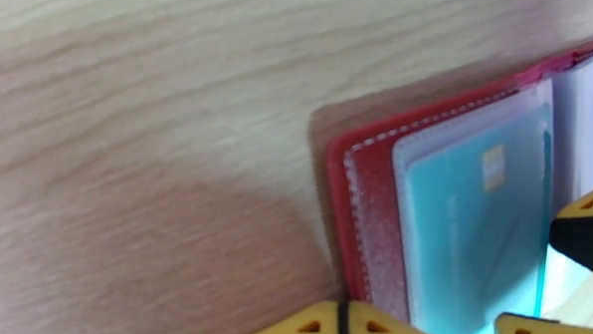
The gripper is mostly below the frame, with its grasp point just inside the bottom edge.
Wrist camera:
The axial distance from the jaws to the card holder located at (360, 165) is 1.3cm.
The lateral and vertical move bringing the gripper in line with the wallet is 2.4cm right and 2.5cm up.
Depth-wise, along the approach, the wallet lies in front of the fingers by 1.8cm.
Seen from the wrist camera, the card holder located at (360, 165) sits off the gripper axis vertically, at 3.6cm up.
